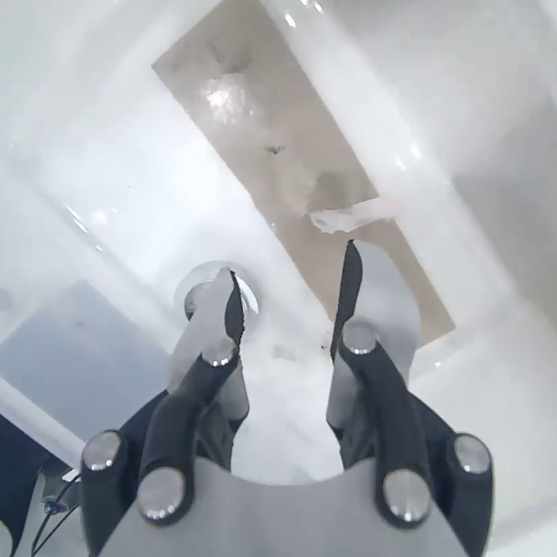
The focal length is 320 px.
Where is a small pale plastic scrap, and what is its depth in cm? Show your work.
Position in the image: (351, 216)
Edge pixels: (314, 225), (397, 207)
Apparent size = sqrt((397 - 314)^2 + (225 - 207)^2) = 85 px
Physical size: about 4.6 cm
Depth = focal length * physical size / apparent size = 320 * 4.6 / 85 = 17.3 cm
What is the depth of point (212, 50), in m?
0.149
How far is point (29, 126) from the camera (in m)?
0.163
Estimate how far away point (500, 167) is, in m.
0.165
